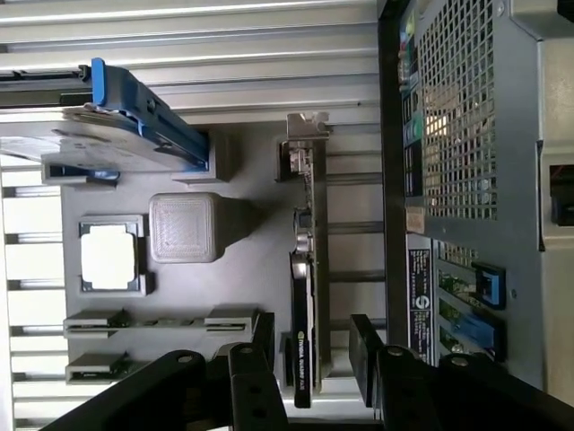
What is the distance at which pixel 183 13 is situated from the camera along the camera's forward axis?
0.280m

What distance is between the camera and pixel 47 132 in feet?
0.497

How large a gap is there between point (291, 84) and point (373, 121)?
0.233 feet

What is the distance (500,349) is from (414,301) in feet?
0.423

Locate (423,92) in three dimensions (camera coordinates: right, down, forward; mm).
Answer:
(83, -77, 213)

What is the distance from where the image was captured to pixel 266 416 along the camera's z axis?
0.242ft

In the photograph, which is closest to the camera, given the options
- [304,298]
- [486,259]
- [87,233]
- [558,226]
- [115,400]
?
[115,400]

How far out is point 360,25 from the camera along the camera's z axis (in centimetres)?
27.1

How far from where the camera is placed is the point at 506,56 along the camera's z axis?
0.124 metres

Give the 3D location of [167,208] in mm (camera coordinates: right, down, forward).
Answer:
(-47, -4, 140)

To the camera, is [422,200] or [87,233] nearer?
[422,200]

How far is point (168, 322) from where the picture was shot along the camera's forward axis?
274 mm

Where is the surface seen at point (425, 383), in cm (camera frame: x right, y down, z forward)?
(3.5, 4.1, 8.8)

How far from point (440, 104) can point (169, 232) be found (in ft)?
0.503

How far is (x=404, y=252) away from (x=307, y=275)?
0.099 m

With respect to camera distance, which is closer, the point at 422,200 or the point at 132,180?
the point at 422,200

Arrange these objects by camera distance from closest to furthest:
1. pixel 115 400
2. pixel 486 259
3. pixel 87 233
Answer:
pixel 115 400, pixel 486 259, pixel 87 233

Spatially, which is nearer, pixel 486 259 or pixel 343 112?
pixel 486 259

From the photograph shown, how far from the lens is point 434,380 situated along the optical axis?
0.094 metres

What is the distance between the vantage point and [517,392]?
0.084m

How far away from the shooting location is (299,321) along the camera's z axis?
20.4 centimetres

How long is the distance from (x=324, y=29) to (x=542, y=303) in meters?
0.245

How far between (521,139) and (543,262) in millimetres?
41
